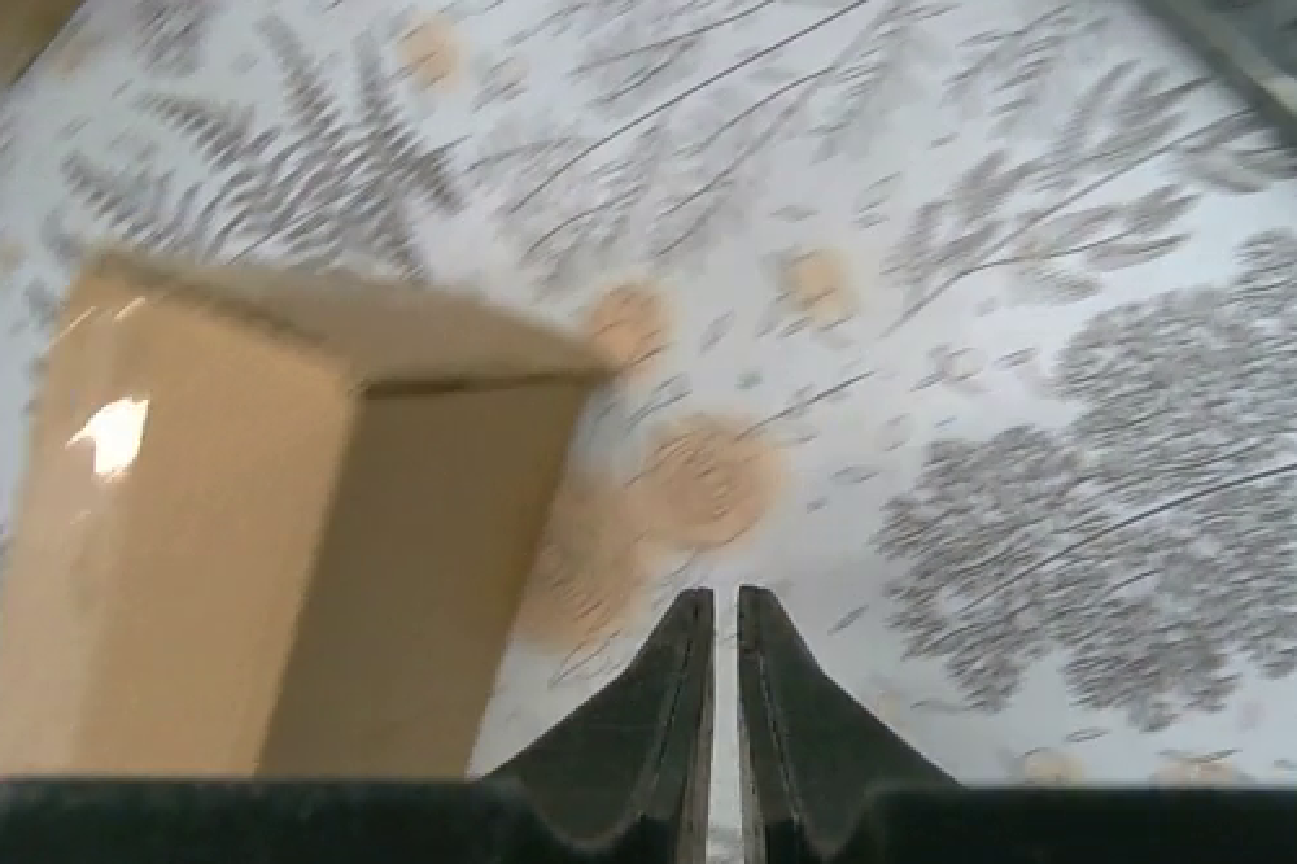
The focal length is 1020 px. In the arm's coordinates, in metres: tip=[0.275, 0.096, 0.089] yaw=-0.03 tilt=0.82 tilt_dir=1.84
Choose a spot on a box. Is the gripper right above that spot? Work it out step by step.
Box: pixel (294, 478)
Spot straight below the gripper: (833, 538)
Gap right in the picture ≈ -0.063 m
Gap up in the picture ≈ 0.019 m
Picture right, in the arm's axes = (cos(yaw), sin(yaw)) = (cos(-0.03), sin(-0.03)) = (1.000, -0.030)
Picture up, in the arm's axes = (-sin(yaw), cos(yaw)) = (0.030, 1.000)
Move = gap right * picture right + gap up * picture up = -0.063 * (1.000, -0.030) + 0.019 * (0.030, 1.000) = (-0.062, 0.021) m
Target = tip + move = (0.275, 0.096) + (-0.062, 0.021) = (0.213, 0.117) m
Distance to move = sqrt((-0.062)^2 + 0.021^2) = 0.065 m
Lined up (within 0.02 m)? 0.065 >= 0.02, so no
